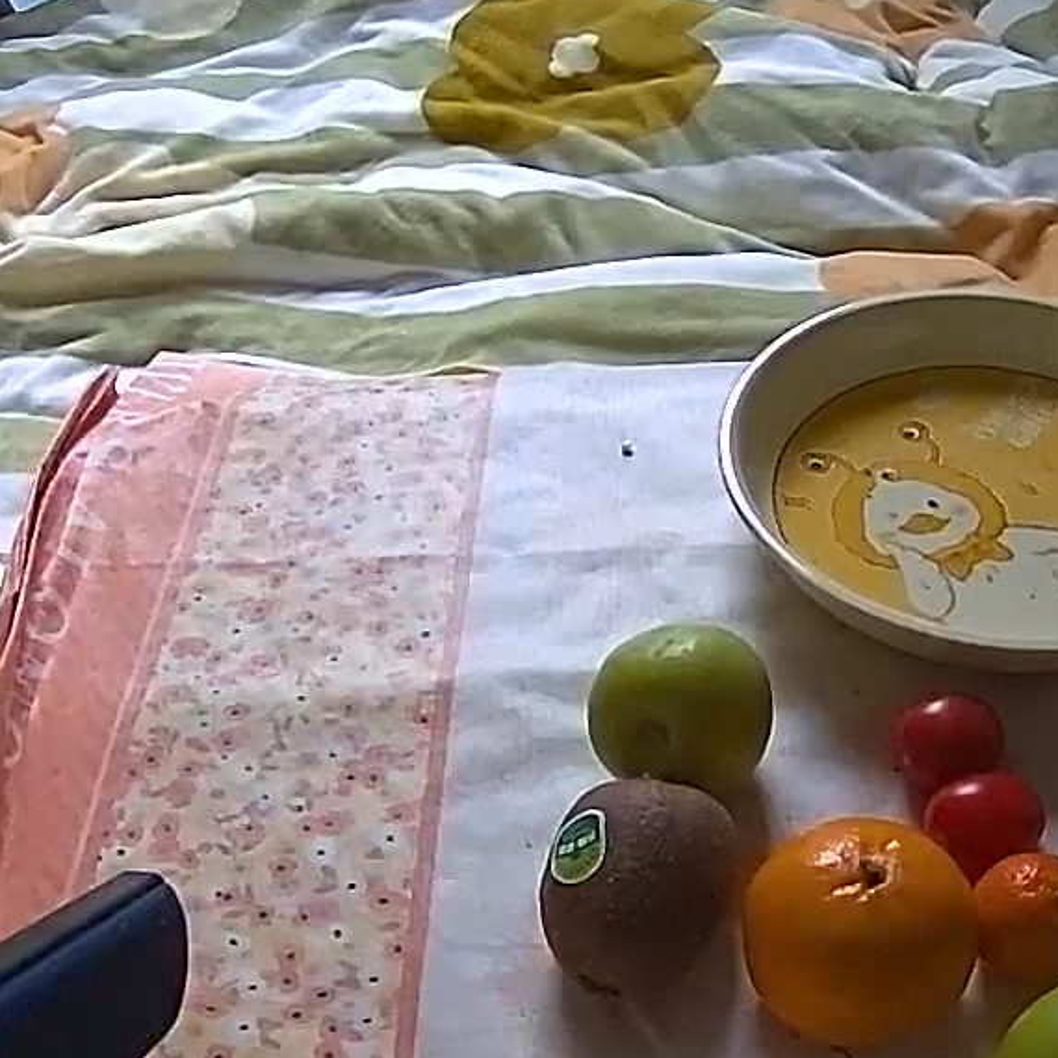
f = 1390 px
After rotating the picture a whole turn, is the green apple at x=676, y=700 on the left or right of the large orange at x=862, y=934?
Left.
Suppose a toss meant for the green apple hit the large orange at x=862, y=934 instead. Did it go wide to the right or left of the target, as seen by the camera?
Right.
